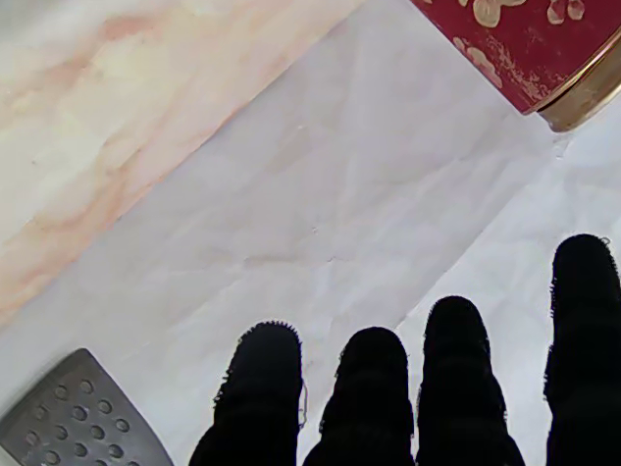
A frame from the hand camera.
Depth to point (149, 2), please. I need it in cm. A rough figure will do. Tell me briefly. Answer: Point (149, 2) lies at roughly 26 cm from the camera.
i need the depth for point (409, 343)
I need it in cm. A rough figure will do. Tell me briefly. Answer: From where the picture was taken, point (409, 343) is about 46 cm away.
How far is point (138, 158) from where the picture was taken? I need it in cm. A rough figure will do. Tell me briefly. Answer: In this image, the depth of point (138, 158) is roughly 41 cm.
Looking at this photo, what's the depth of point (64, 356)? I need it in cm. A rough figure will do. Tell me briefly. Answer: Point (64, 356) appears at a camera distance of 46 cm.
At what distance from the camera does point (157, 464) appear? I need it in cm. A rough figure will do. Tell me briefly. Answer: Seen from the camera, point (157, 464) lies at a depth of 45 cm.
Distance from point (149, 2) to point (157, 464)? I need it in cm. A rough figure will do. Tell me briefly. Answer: The direct distance between point (157, 464) and point (149, 2) works out to 34 cm.
